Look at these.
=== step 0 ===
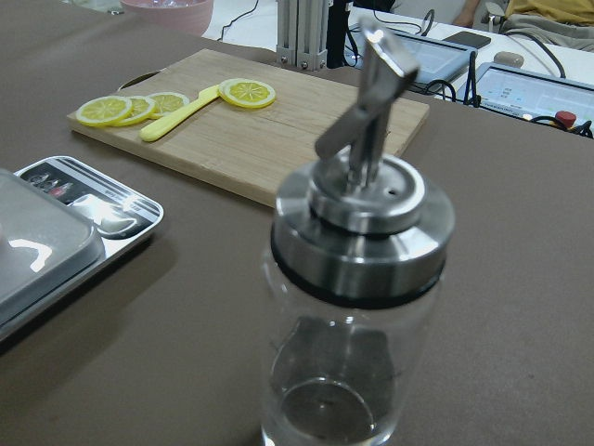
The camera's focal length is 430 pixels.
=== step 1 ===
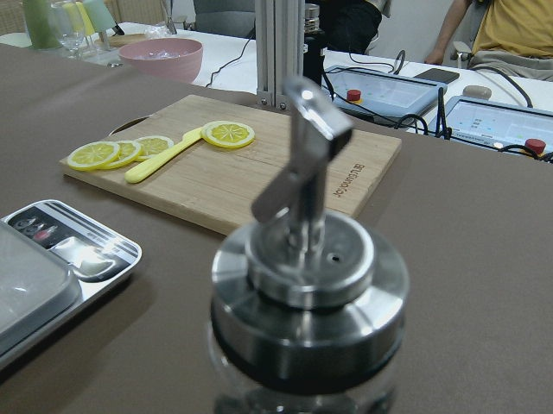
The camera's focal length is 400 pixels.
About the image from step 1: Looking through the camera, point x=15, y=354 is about 247 mm away.
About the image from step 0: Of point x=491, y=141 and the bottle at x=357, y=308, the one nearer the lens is the bottle at x=357, y=308.
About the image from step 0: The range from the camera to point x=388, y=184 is 116 mm.
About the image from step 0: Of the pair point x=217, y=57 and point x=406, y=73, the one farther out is point x=217, y=57.
